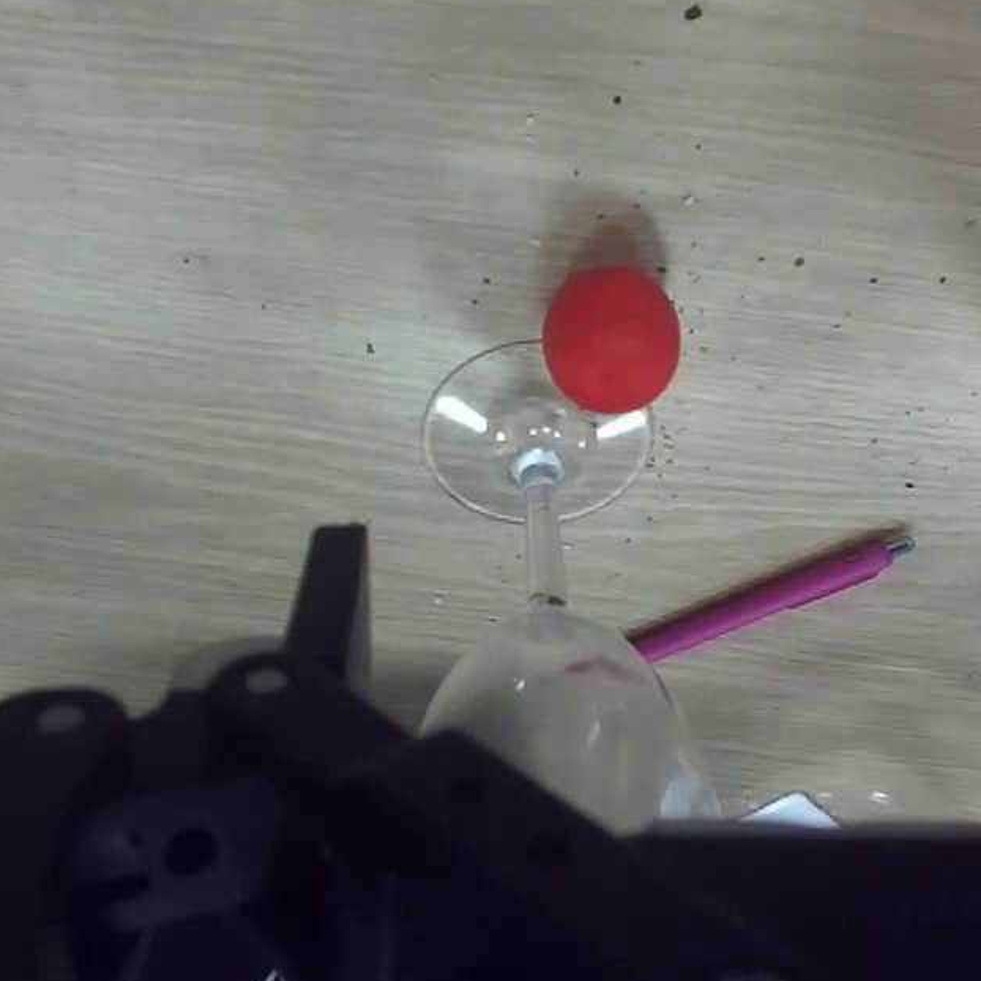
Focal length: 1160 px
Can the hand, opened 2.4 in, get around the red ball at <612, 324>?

yes

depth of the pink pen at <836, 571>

I'd say 42.4 cm.

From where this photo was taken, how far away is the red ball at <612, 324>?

Somewhere near 33.0 cm.

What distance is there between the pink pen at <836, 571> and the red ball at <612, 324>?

Around 15.5 cm.

